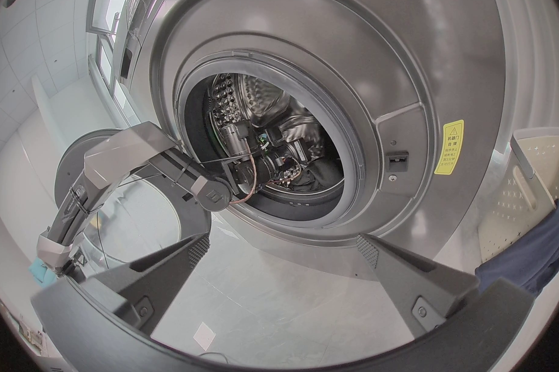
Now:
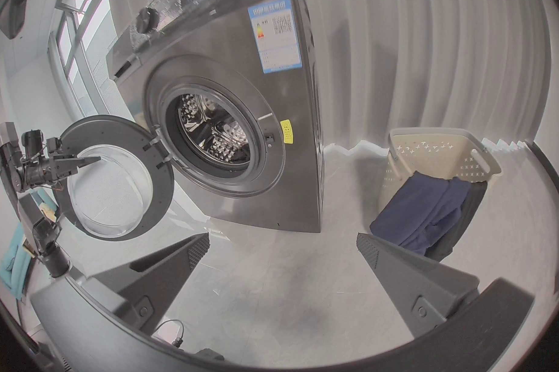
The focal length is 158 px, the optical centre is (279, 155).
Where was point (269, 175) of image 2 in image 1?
[370, 224]
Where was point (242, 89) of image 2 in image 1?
[343, 39]
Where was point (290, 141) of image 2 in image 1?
[449, 170]
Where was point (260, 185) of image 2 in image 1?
[346, 235]
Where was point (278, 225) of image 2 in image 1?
[354, 274]
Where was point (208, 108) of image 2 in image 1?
[254, 113]
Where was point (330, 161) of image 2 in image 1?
hidden
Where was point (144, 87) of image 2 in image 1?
[152, 83]
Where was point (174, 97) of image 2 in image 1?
[190, 89]
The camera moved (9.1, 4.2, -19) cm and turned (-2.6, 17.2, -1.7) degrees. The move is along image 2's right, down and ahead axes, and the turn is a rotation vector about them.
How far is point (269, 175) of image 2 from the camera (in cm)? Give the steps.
In image 1: (370, 224)
Lens distortion: too large to triangulate
Estimated depth ≈ 42.6 cm
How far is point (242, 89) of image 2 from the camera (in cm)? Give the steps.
In image 1: (343, 39)
Lens distortion: too large to triangulate
Estimated depth ≈ 28.9 cm
